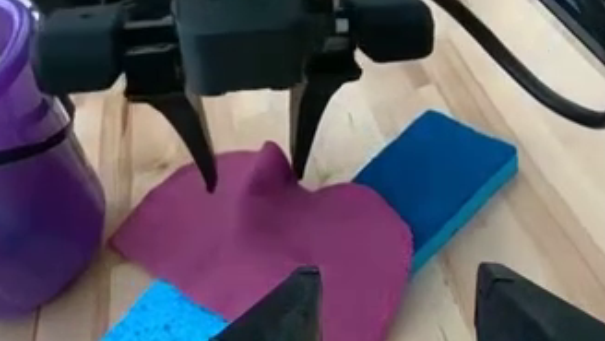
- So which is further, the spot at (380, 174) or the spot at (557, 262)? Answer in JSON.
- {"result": "spot at (380, 174)"}
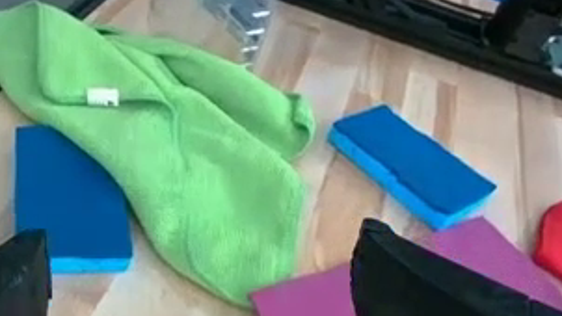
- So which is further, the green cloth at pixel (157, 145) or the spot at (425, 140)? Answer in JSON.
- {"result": "spot at (425, 140)"}
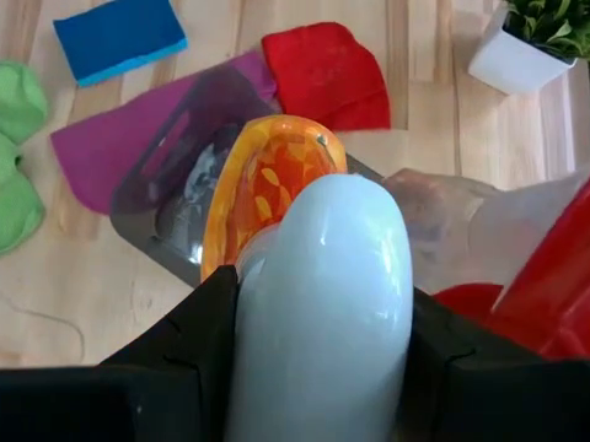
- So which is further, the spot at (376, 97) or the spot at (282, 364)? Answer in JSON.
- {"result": "spot at (376, 97)"}
